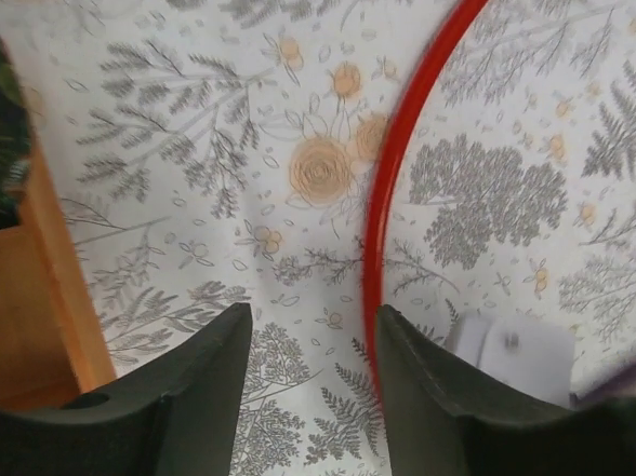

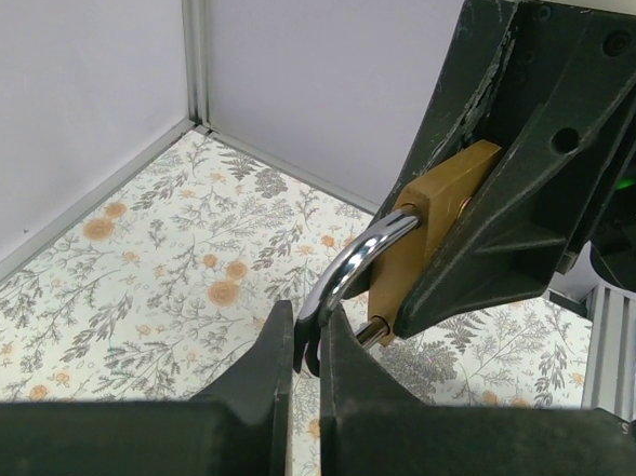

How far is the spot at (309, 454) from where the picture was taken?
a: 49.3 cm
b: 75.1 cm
a
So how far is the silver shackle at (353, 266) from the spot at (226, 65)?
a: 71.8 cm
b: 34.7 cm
a
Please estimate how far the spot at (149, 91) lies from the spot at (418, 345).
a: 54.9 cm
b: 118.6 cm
a
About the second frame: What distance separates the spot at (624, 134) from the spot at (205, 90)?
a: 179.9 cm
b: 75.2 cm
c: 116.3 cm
b
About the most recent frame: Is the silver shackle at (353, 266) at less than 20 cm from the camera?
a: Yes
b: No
a
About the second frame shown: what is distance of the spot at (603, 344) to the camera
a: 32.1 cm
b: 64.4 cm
b
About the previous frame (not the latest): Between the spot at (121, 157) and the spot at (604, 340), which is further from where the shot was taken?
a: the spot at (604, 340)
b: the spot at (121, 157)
a
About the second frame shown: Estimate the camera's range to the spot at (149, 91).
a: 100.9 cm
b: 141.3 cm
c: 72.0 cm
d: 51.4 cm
c
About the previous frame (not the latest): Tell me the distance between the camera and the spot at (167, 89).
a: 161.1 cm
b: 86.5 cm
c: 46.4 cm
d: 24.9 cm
d
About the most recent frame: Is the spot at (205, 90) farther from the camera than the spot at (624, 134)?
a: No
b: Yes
b
